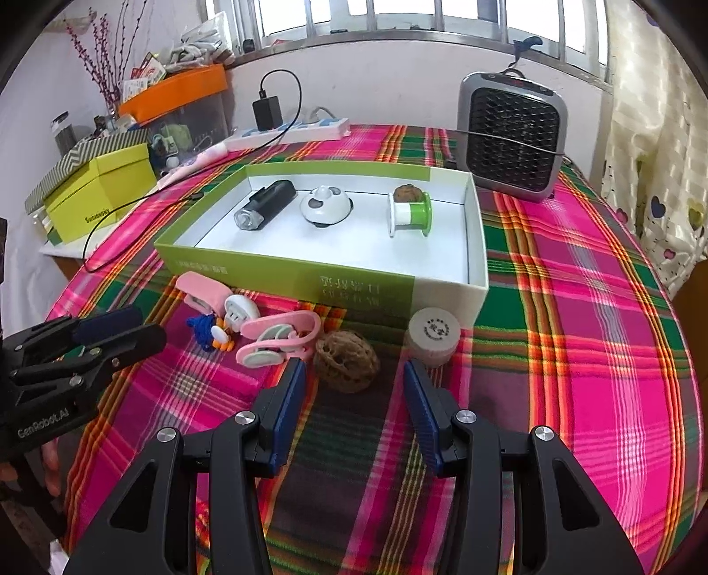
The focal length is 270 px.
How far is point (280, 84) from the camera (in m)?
0.478
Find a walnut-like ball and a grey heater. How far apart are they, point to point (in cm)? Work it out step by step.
Walnut-like ball: at (348, 361), depth ≈ 11.5 cm
Grey heater: at (511, 137), depth ≈ 19.6 cm
Gap in the image plane ≈ 23.8 cm
Depth gap = 19.6 − 11.5 = 8.1 cm
Total distance = √(gap in the image plane² + depth gap²) = √(23.8² + 8.1²) = 25.1 cm
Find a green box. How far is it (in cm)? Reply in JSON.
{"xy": [283, 279], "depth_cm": 15.8}
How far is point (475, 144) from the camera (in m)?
0.221
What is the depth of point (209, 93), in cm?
41.8
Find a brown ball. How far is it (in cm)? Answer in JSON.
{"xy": [406, 193], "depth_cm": 20.8}
